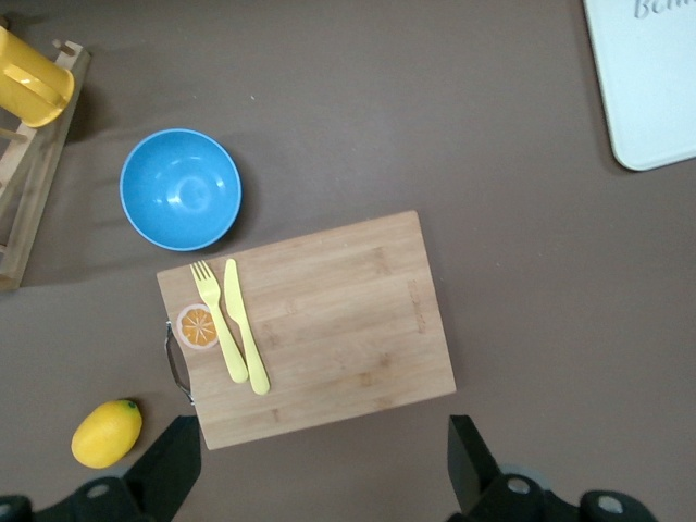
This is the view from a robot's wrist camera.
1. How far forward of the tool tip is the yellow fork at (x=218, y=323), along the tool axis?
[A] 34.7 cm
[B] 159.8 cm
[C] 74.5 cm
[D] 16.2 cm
A
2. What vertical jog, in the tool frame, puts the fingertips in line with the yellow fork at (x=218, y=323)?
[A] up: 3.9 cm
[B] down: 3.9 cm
B
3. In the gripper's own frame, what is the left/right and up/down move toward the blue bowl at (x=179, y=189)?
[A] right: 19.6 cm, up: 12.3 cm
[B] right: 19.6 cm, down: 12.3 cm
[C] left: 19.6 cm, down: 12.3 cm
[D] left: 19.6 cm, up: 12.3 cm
D
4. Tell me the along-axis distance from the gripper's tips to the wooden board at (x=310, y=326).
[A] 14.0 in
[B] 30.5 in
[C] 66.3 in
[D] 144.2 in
A
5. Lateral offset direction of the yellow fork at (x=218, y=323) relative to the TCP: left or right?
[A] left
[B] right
A
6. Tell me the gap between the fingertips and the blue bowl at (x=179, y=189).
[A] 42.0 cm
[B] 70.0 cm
A
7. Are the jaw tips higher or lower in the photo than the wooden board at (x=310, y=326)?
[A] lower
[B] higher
A
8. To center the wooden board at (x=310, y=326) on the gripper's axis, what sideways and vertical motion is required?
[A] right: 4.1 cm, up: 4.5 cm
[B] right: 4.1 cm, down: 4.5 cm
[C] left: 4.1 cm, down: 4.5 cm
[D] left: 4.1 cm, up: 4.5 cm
C
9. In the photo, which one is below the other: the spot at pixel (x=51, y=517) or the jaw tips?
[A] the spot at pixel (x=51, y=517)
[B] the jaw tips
A
